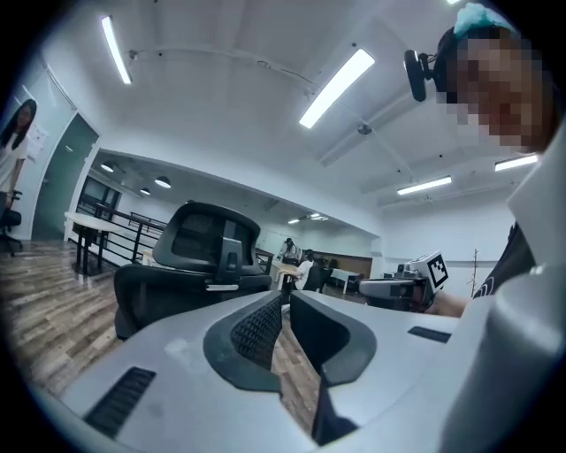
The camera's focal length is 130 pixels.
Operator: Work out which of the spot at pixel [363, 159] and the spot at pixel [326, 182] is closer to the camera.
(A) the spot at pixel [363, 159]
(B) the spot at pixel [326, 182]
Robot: (A)
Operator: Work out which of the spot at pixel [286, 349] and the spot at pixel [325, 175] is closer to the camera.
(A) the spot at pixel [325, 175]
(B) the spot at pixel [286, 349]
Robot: (B)
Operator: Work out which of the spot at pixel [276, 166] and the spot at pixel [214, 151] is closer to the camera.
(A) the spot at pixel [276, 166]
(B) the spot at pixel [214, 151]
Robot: (B)
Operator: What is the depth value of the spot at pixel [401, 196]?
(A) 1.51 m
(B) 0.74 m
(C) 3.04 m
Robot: (C)
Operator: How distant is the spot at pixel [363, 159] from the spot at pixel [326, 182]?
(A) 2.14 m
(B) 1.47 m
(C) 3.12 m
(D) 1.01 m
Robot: (D)
